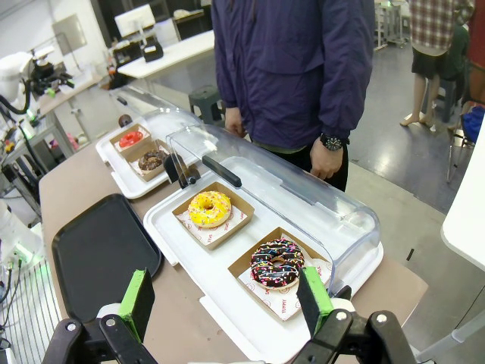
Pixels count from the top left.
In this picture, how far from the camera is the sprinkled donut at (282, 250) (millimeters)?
From the lens, the sprinkled donut at (282, 250) is about 467 mm away.
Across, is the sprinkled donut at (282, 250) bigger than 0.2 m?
No
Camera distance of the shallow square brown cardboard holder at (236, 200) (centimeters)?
The z-distance from the camera to the shallow square brown cardboard holder at (236, 200) is 60.9 cm.
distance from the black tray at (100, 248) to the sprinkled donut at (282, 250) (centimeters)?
A string stretched from the black tray at (100, 248) to the sprinkled donut at (282, 250) would measure 44.4 cm.
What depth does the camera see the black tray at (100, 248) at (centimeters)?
Seen from the camera, the black tray at (100, 248) lies at a depth of 60.6 cm.
